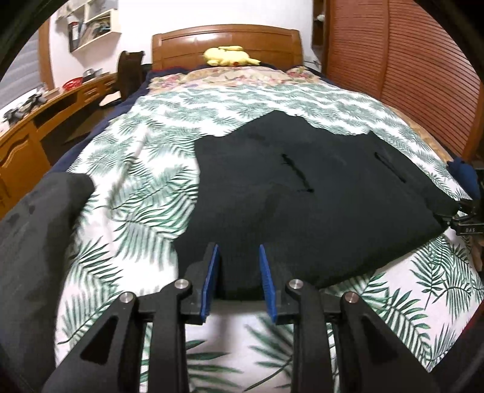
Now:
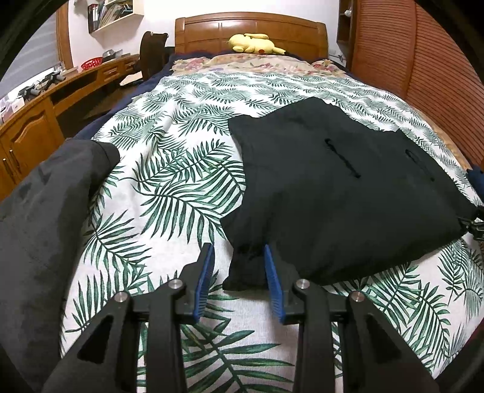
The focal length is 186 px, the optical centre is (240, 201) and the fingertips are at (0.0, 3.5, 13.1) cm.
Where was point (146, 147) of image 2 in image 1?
[117, 175]
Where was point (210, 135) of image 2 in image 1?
[174, 159]
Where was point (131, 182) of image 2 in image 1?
[105, 210]
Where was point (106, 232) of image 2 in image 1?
[85, 256]
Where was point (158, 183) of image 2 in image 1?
[128, 209]
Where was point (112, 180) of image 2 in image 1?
[88, 209]
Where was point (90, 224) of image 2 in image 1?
[72, 250]
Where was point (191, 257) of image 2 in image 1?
[154, 276]
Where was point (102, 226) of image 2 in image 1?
[82, 251]
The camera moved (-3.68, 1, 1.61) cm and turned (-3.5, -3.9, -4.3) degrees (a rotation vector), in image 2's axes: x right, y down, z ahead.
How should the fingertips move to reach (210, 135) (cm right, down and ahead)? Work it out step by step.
In image 1: (174, 159)
Lens distortion: too large to triangulate
Depth by eye ≈ 29.1 cm
Right of the camera ≈ -5.0 cm
Down from the camera ≈ -10.9 cm
Offset = (right, down, depth) − fingertips = (-5.0, -10.9, 29.1) − (0.0, 3.5, 13.1) = (-5.0, -14.4, 16.0) cm
If I closed now, would that point be between the fingertips? no
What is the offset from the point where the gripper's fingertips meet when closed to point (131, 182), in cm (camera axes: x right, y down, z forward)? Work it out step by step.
In image 1: (105, 210)
Lens distortion: too large to triangulate
Depth by eye ≈ 21.3 cm
Right of the camera ≈ -14.2 cm
Down from the camera ≈ -2.5 cm
Offset = (right, down, depth) − fingertips = (-14.2, -2.5, 21.3) − (0.0, 3.5, 13.1) = (-14.2, -6.0, 8.2) cm
If I closed now, would that point be between the fingertips? no
